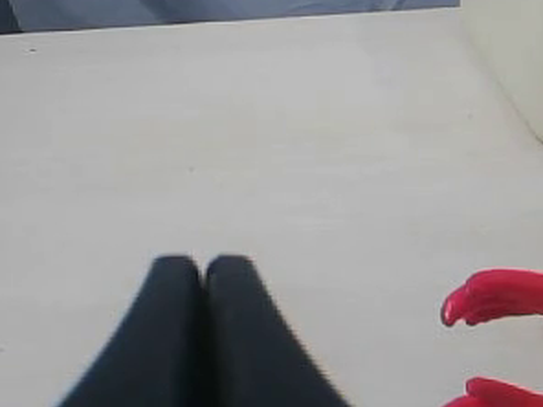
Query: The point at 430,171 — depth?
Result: about 20.6 inches
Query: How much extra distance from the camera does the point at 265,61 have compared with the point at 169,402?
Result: about 22.3 inches
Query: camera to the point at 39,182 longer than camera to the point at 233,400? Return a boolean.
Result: true
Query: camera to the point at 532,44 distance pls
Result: about 20.3 inches
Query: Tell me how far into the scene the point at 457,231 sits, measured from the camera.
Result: about 18.8 inches
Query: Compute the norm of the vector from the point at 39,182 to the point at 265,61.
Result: about 7.9 inches
